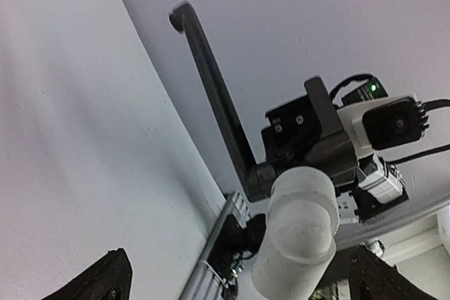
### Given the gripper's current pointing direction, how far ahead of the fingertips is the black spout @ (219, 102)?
Counting only the direction the gripper points, the black spout @ (219, 102) is ahead of the jaw tips by 0.133 metres.

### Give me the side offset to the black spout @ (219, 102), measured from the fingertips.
For the fingers to line up with the black spout @ (219, 102), the hand should shift 0.018 metres to the left.

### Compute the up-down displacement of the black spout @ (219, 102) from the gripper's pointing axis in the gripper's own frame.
Looking through the wrist camera, the vertical separation between the gripper's forward line and the black spout @ (219, 102) is 0.020 metres up.

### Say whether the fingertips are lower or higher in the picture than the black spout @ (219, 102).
In the picture, the fingertips appear lower than the black spout @ (219, 102).

